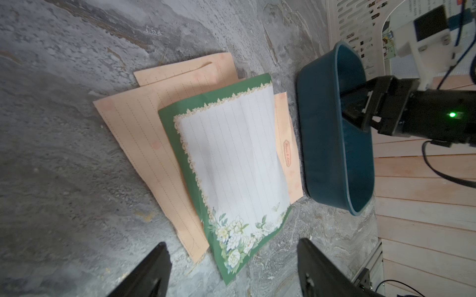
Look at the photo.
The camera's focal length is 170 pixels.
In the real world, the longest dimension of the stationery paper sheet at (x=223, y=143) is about 16.5 cm.
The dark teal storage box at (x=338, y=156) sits 22.0 cm from the camera.
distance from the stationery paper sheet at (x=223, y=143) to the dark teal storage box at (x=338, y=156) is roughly 16.4 cm
